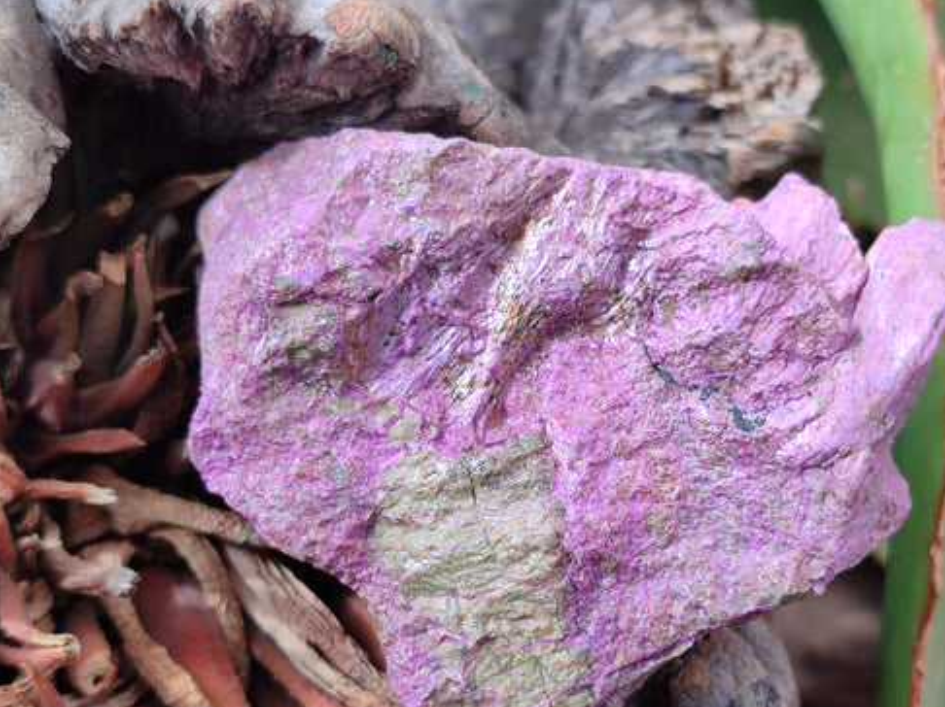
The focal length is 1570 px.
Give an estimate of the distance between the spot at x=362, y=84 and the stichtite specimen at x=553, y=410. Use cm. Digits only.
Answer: 5.7
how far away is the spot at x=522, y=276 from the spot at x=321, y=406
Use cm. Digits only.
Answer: 3.5
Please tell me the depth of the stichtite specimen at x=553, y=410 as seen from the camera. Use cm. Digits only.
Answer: 22.7
